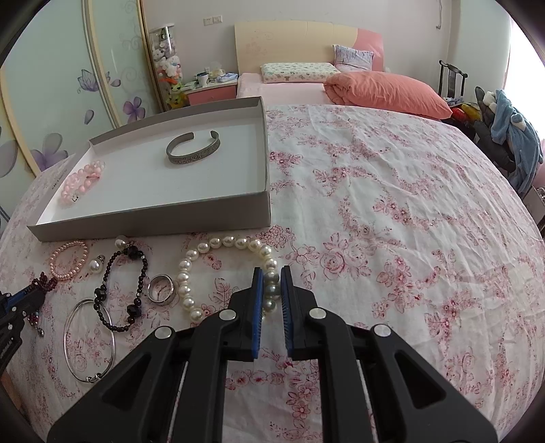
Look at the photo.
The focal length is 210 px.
Query: Which one is deeper in the image, the spot at pixel column 341, row 109 or the spot at pixel column 193, row 203?
(1) the spot at pixel column 341, row 109
(2) the spot at pixel column 193, row 203
Result: (1) the spot at pixel column 341, row 109
Query: I want to know how far the spot at pixel column 148, row 311 is from the camera.
(1) 208mm
(2) 114mm
Result: (2) 114mm
Query: Say how far the spot at pixel column 99, row 215 is from the spot at pixel column 148, row 311.
(1) 50mm
(2) 85mm
Result: (2) 85mm
Query: How far is the spot at pixel column 295, row 284 from me, looking through this camera?
(1) 61mm
(2) 127mm
Result: (2) 127mm
Query: how far the spot at pixel column 193, row 203 from the spot at pixel column 180, row 216
Result: 18mm
Query: Tell me the distance from the viewpoint to the spot at pixel column 180, row 216.
(1) 233mm
(2) 134mm
Result: (2) 134mm
